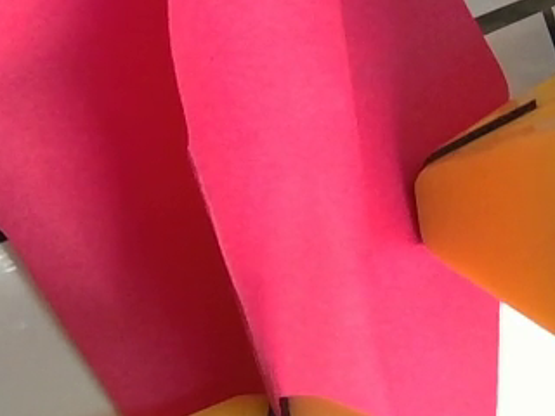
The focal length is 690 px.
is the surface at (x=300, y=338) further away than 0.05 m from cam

Yes

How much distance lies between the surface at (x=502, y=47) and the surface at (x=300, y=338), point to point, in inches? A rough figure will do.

3

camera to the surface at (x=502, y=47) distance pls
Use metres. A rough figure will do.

0.14

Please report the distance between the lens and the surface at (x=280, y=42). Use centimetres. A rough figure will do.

10

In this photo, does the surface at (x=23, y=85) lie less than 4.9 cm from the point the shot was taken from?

No

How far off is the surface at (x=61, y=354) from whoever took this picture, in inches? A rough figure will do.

3

